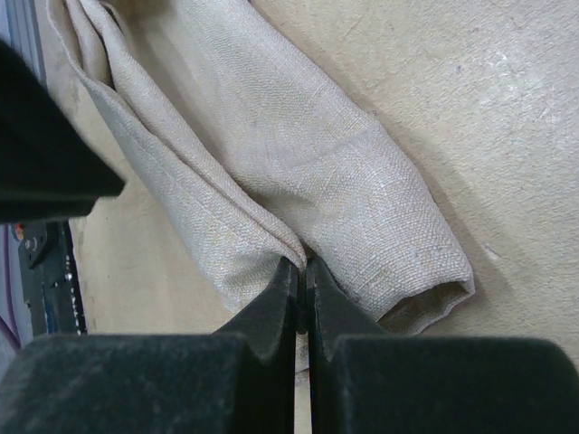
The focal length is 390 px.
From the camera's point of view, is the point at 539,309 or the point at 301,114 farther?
the point at 301,114

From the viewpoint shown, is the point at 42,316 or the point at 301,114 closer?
the point at 301,114

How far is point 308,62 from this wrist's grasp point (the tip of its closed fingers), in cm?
7.9

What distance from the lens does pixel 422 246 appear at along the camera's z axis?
114 millimetres

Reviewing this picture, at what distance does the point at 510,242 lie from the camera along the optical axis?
0.108 m

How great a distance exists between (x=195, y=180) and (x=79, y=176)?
0.069 metres

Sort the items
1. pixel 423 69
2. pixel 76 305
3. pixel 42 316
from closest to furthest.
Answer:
pixel 423 69 → pixel 76 305 → pixel 42 316

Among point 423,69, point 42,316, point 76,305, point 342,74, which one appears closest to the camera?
point 423,69

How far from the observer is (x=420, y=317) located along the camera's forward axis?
124mm

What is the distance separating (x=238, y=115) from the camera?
18.6 cm

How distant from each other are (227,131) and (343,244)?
0.299 ft

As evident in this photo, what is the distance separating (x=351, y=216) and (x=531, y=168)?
0.055 metres

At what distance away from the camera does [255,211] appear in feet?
0.477

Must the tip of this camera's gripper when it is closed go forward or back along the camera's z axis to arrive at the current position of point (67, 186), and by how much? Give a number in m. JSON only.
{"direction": "forward", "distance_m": 0.031}

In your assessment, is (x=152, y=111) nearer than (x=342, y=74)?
No

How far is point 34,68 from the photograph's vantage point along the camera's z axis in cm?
44.5

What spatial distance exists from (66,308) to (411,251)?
34.1 cm

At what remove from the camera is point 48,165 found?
0.574ft

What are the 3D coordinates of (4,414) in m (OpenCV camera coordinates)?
(-0.022, 0.016, 0.031)

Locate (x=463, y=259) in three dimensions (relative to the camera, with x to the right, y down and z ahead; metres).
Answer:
(0.050, 0.012, 0.110)

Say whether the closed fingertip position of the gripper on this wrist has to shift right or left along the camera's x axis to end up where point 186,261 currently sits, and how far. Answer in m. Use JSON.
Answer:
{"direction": "left", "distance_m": 0.063}

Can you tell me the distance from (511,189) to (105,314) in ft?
0.961

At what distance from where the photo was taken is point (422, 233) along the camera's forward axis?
116 mm

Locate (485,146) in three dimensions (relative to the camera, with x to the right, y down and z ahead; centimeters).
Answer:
(5.8, -2.1, 11.4)

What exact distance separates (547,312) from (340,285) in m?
0.060

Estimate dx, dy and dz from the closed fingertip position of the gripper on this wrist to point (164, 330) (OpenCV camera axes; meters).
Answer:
(-0.082, 0.052, 0.093)

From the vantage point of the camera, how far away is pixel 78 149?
18.8cm
